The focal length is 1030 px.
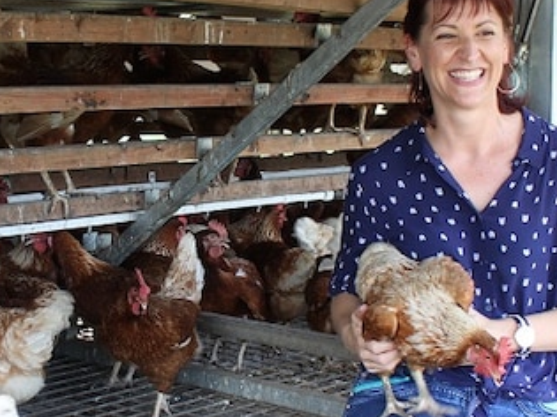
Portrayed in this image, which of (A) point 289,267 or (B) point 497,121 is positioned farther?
(A) point 289,267

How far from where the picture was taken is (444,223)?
7.07 ft

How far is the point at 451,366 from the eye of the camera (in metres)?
2.07

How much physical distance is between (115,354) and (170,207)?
525mm

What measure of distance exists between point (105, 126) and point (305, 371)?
162 centimetres

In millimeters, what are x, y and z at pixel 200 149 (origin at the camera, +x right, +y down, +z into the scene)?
(-257, -194, 3394)

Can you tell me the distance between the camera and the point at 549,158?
6.98 ft

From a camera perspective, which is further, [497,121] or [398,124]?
[398,124]

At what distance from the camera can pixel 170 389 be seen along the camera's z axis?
3.20m

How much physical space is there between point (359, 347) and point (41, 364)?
4.52 ft

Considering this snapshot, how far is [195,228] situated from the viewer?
14.6 feet

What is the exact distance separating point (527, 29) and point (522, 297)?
28.5 inches

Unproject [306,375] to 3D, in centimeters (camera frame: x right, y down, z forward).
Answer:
(8, 53, 336)

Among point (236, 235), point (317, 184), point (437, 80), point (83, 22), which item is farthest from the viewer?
point (236, 235)

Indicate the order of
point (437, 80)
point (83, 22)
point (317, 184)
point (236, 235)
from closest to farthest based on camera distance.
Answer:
point (437, 80) → point (83, 22) → point (317, 184) → point (236, 235)

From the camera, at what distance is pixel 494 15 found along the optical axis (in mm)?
2089

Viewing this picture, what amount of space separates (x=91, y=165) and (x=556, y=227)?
1.47 meters

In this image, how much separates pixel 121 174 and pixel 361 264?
248 centimetres

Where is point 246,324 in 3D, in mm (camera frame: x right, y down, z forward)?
(-118, 410, 3703)

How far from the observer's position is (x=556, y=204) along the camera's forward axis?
2120mm

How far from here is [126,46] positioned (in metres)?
4.44

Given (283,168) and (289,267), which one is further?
(283,168)

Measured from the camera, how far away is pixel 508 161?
2.17 meters
